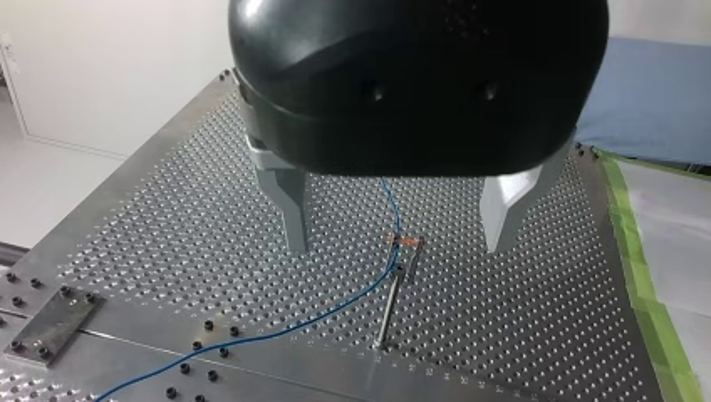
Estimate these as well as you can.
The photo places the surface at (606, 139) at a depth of 1116 mm.
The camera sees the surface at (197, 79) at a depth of 1701 mm.
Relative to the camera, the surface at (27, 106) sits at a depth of 1892 mm.
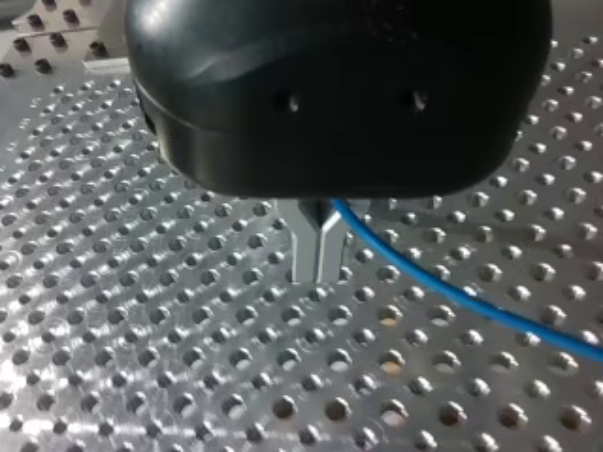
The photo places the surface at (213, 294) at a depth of 254 mm.
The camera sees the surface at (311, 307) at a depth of 242 mm.
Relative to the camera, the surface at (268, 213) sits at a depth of 279 mm.
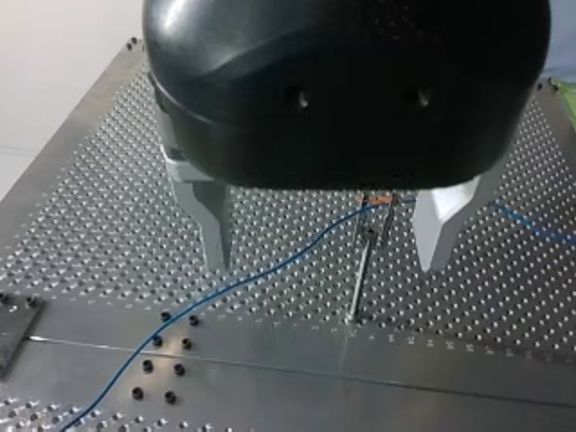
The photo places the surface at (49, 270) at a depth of 611 mm.
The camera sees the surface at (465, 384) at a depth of 528 mm.
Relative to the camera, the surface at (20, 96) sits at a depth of 1786 mm.
